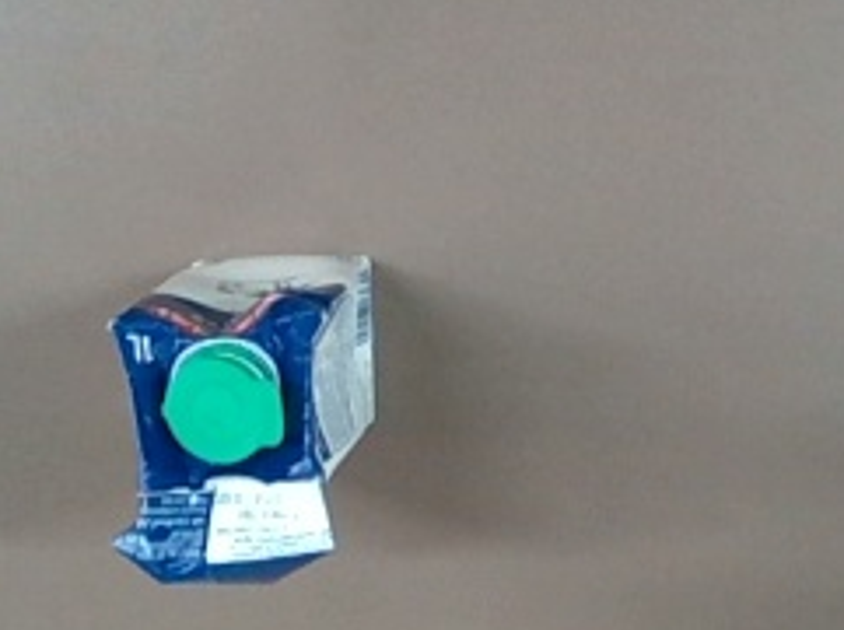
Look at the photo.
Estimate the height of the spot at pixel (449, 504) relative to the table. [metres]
0.00 m
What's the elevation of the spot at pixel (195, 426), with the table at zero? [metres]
0.19 m
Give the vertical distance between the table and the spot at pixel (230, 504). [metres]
0.19 m
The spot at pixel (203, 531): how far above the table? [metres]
0.20 m
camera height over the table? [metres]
0.56 m
